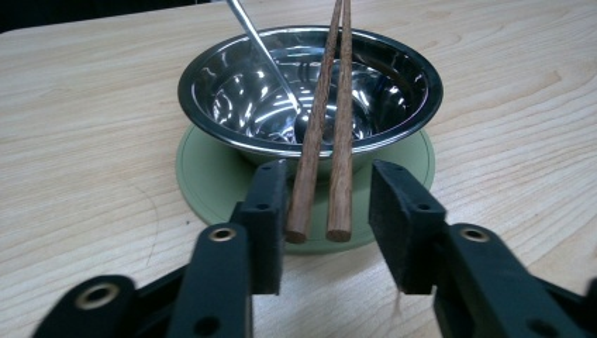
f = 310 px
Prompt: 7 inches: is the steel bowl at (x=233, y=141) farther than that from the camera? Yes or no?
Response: no

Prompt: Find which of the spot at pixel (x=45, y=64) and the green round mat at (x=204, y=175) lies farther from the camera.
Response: The spot at pixel (x=45, y=64) is the more distant one.

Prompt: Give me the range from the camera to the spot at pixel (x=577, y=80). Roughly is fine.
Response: The depth is 10 inches.

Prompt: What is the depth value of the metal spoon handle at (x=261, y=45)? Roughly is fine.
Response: Roughly 8 inches.

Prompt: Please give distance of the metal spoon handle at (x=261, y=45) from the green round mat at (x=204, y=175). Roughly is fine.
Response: I'd say 4 inches.

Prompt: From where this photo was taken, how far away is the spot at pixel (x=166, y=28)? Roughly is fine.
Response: Roughly 14 inches.

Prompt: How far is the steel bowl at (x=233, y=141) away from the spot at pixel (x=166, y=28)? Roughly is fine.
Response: About 12 inches.

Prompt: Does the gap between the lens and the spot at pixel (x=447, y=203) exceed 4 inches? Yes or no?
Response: yes

